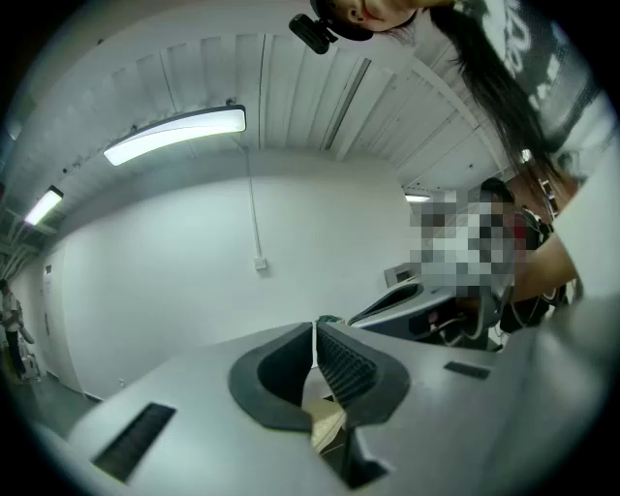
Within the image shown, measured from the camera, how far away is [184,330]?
2.772ft

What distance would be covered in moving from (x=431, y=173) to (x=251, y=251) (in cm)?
335.0

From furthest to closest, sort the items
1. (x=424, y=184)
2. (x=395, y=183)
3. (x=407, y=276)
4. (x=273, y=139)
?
(x=424, y=184)
(x=395, y=183)
(x=273, y=139)
(x=407, y=276)

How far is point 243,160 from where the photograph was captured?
4.289ft

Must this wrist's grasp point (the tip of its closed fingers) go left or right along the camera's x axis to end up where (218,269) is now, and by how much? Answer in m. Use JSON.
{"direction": "left", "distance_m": 0.730}

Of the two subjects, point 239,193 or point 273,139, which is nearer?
point 239,193

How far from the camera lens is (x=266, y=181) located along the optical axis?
1.30 metres

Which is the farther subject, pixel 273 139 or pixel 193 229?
pixel 273 139

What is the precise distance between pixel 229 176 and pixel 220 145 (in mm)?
427

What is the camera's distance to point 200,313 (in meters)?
0.91

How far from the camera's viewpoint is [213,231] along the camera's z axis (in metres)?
1.08

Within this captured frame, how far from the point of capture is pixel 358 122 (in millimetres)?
1119

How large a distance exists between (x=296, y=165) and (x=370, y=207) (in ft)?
2.97

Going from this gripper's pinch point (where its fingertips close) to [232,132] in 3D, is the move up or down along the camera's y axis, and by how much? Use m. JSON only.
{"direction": "up", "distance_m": 0.913}

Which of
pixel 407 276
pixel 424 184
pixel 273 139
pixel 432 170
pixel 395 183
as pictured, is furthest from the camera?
pixel 424 184

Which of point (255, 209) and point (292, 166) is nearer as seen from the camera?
point (255, 209)

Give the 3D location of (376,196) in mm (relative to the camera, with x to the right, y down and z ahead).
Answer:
(746, -601, 1545)

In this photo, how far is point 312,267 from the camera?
1.18 metres

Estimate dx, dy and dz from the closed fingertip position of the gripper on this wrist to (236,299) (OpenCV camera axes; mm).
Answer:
(-568, 335, 890)

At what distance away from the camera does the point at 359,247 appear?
1324 mm

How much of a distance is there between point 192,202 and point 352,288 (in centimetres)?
163.6

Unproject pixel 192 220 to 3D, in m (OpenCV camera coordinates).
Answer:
(-1.040, -0.246, 1.063)

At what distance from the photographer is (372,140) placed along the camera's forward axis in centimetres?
156.1

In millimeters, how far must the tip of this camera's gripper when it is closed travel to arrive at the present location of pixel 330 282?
1109

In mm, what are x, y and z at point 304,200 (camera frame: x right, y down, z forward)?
(-62, -453, 1325)

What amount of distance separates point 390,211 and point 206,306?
2.01 m

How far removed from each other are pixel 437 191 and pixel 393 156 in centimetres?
202.7
